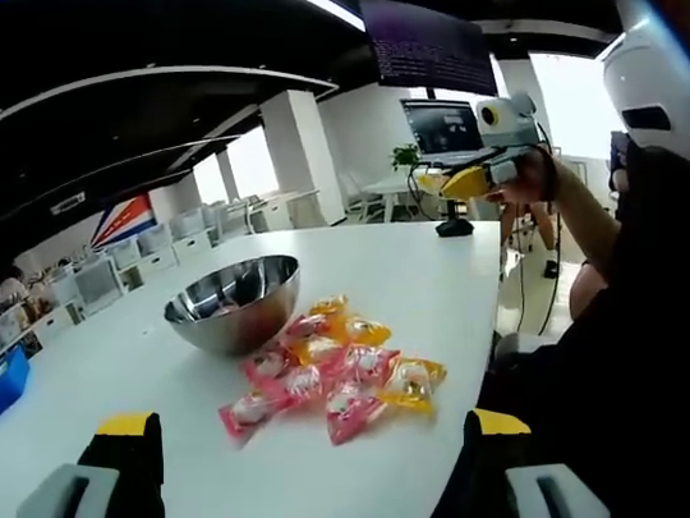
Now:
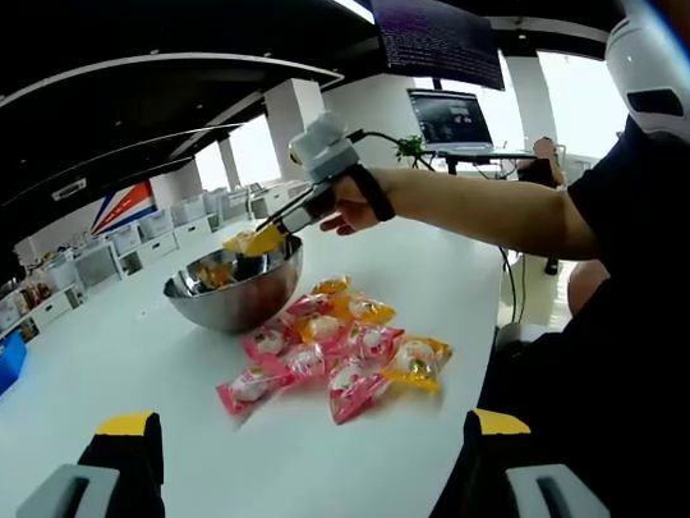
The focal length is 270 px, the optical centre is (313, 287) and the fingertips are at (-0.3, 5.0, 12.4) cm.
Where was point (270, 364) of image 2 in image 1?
[270, 387]
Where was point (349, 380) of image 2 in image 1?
[345, 403]
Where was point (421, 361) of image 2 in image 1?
[415, 383]
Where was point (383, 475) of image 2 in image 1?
[379, 493]
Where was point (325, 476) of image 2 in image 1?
[323, 495]
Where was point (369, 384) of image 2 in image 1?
[365, 406]
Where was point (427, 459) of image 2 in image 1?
[421, 477]
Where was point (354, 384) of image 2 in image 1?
[350, 407]
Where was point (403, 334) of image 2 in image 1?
[398, 355]
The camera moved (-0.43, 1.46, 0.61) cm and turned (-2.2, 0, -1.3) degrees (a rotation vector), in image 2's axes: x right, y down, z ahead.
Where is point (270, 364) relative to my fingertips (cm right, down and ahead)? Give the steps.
Same point in image 1: (270, 387)
Lens distortion: too large to triangulate
Depth by eye ≈ 25.1 cm
Right of the camera ≈ -4.2 cm
Down from the camera ≈ 7.4 cm
From the fingertips = (right, down, depth) - fingertips = (-4.2, 7.4, 25.1) - (-0.3, 5.0, 12.4) = (-3.9, 2.4, 12.7) cm
Is that point where the fingertips would close? no
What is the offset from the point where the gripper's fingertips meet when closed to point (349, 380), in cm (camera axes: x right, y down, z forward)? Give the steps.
Same point in image 1: (345, 403)
Lens distortion: too large to triangulate
Depth by eye ≈ 20.8 cm
Right of the camera ≈ 2.9 cm
Down from the camera ≈ 7.5 cm
From the fingertips = (right, down, depth) - fingertips = (2.9, 7.5, 20.8) - (-0.3, 5.0, 12.4) = (3.2, 2.5, 8.4) cm
Is that point where the fingertips would close? no
